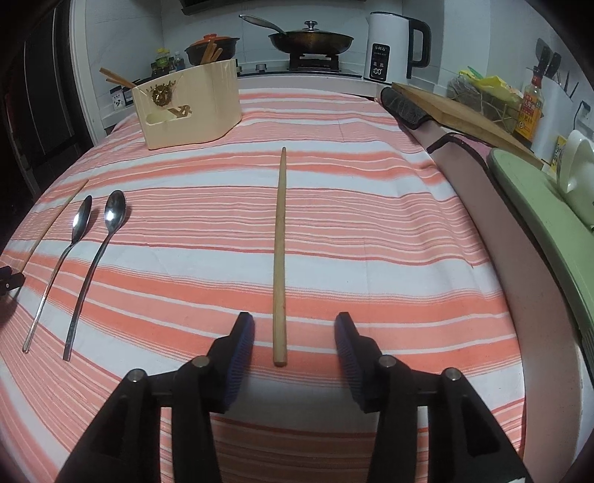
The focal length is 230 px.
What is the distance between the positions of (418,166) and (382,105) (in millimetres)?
300

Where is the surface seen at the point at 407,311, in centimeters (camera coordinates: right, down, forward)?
(6.7, 4.1, 12.3)

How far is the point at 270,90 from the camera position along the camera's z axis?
21.06 inches

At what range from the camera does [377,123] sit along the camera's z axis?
344 millimetres

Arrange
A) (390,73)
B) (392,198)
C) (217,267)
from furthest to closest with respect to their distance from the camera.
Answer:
(390,73), (392,198), (217,267)

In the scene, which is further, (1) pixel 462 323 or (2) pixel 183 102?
(2) pixel 183 102

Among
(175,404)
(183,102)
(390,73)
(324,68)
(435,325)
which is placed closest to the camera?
(175,404)

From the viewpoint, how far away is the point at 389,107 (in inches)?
15.39

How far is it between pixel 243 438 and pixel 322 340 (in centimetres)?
6.8

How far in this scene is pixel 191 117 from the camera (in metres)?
0.28

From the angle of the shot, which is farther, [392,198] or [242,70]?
[242,70]

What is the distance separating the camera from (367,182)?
217 millimetres

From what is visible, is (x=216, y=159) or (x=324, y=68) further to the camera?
(x=324, y=68)

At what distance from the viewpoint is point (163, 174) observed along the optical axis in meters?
0.25

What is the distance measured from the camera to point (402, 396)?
5.4 centimetres

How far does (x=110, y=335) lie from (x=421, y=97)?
0.46 meters

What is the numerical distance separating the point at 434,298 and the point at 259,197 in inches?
6.39

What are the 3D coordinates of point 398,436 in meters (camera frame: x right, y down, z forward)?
(0.028, 0.051, 0.039)

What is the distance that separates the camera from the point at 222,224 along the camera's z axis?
178mm

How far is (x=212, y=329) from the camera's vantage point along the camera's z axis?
0.391ft

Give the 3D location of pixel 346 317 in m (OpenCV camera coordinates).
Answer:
(0.025, 0.038, 0.111)

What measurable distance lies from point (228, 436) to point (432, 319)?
132 mm
